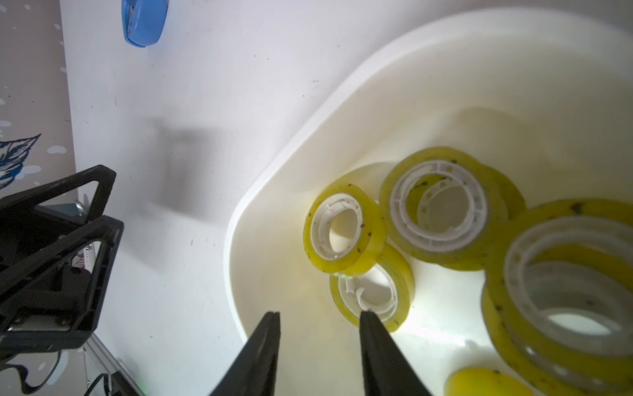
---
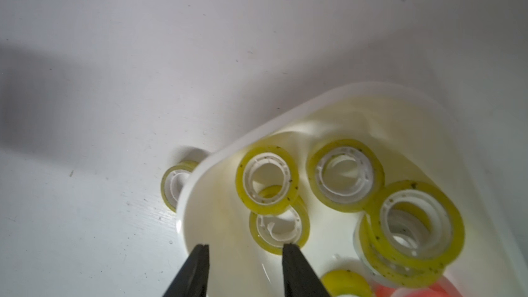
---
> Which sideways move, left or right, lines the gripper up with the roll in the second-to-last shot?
Right.
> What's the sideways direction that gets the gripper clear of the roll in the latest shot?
Right.
